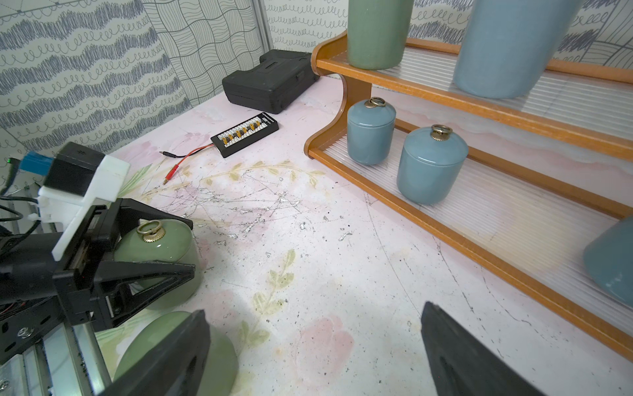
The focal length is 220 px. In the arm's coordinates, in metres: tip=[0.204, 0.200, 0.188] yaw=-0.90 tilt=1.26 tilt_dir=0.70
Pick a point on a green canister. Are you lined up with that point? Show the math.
Green canister: at (379, 19)
Spot straight below the gripper: (330, 384)
Gap right in the image ≈ 0.079 m
Gap up in the image ≈ 0.286 m
Image right, in the arm's axes = (cos(yaw), sin(yaw)) = (cos(-0.90), sin(-0.90)) = (0.622, -0.783)
Image up, in the arm's axes = (-sin(yaw), cos(yaw)) = (0.783, 0.622)
Move = gap right × image right + gap up × image up = 0.079 × (0.622, -0.783) + 0.286 × (0.783, 0.622) = (0.273, 0.116) m
Target = tip + move = (0.204, 0.200) + (0.273, 0.116) = (0.477, 0.316) m
Length of the move = √(0.273² + 0.116²) = 0.297 m
Lined up (within 0.02 m)? 0.297 ≥ 0.02, so no
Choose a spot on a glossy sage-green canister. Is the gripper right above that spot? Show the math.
Glossy sage-green canister: at (161, 241)
Spot straight below the gripper: (330, 384)
Gap right in the image ≈ -0.177 m
Gap up in the image ≈ 0.103 m
Image right, in the arm's axes = (cos(yaw), sin(yaw)) = (cos(-0.90), sin(-0.90)) = (0.622, -0.783)
Image up, in the arm's axes = (-sin(yaw), cos(yaw)) = (0.783, 0.622)
Move = gap right × image right + gap up × image up = -0.177 × (0.622, -0.783) + 0.103 × (0.783, 0.622) = (-0.029, 0.203) m
Target = tip + move = (0.204, 0.200) + (-0.029, 0.203) = (0.175, 0.403) m
Length of the move = √((-0.029)² + 0.203²) = 0.205 m
Lined up (within 0.02 m)? 0.205 ≥ 0.02, so no
